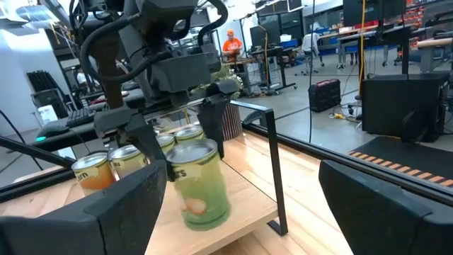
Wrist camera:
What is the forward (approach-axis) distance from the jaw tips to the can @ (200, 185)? approx. 0.139 m
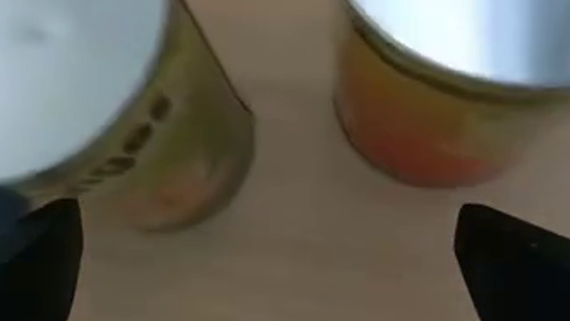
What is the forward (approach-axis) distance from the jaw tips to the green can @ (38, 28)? approx. 0.013 m
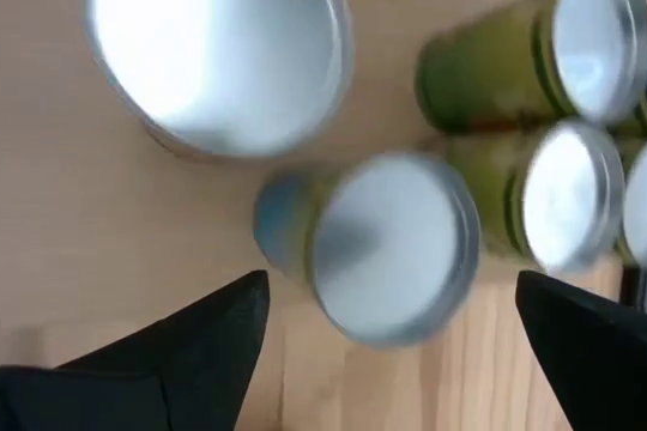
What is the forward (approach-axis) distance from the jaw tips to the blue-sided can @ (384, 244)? approx. 0.033 m
